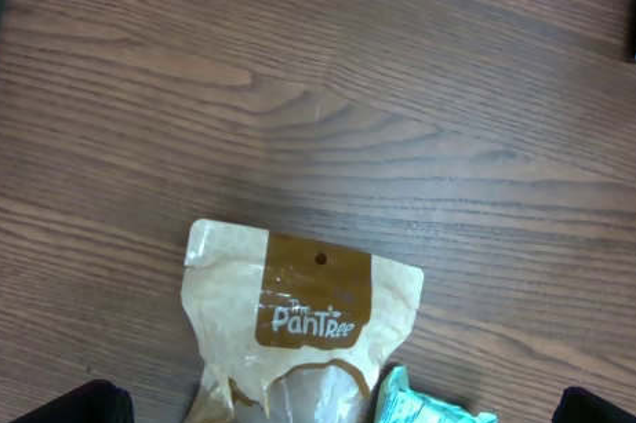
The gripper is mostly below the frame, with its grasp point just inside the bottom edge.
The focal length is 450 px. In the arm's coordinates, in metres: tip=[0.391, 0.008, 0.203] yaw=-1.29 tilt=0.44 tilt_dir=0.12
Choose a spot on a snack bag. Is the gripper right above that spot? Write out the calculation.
Snack bag: pixel (295, 310)
Where the gripper would land: (315, 303)
Gap right in the picture ~ -0.011 m
Gap up in the picture ~ -0.003 m
Picture right, in the arm's axes = (cos(yaw), sin(yaw)) = (cos(-1.29), sin(-1.29)) = (0.277, -0.961)
Picture up, in the arm's axes = (-sin(yaw), cos(yaw)) = (0.961, 0.277)
Move = gap right * picture right + gap up * picture up = -0.011 * (0.277, -0.961) + (-0.003) * (0.961, 0.277) = (-0.006, 0.010) m
Target = tip + move = (0.391, 0.008) + (-0.006, 0.010) = (0.385, 0.018) m
Distance to move = sqrt((-0.006)**2 + 0.010**2) = 0.012 m
Lined up (within 0.02 m)? 0.012 < 0.02, so yes
